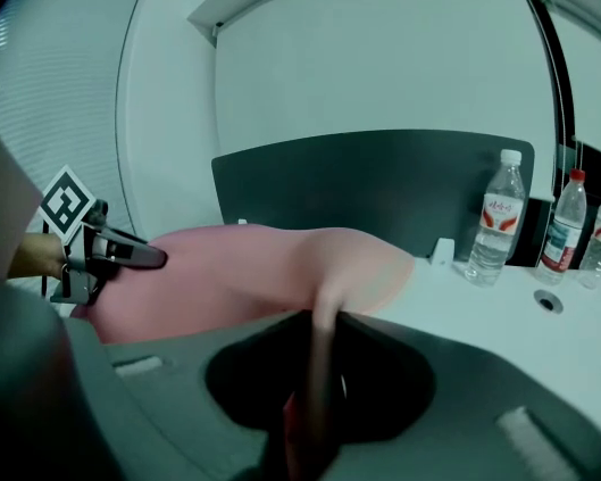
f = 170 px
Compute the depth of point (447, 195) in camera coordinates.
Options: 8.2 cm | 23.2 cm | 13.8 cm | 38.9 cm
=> 23.2 cm
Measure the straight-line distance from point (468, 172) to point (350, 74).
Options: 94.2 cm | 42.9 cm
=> 42.9 cm
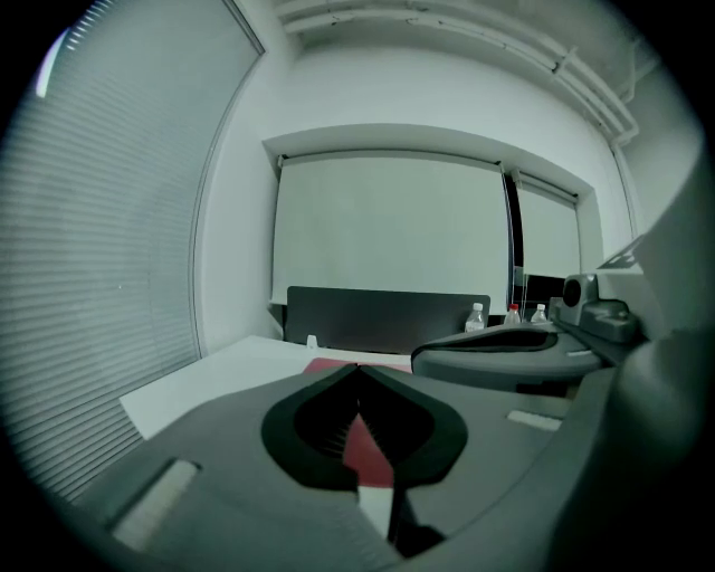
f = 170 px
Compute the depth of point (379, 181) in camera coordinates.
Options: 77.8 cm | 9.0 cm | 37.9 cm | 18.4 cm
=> 77.8 cm
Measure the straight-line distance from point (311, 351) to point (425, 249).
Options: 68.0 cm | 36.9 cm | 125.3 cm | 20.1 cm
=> 68.0 cm
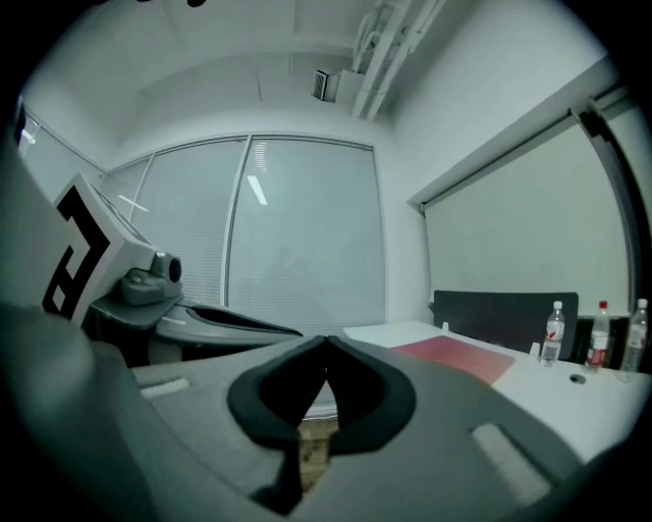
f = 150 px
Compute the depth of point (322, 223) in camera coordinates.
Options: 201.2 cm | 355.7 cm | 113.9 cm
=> 113.9 cm
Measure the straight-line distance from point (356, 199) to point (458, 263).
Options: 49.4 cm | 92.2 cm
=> 92.2 cm
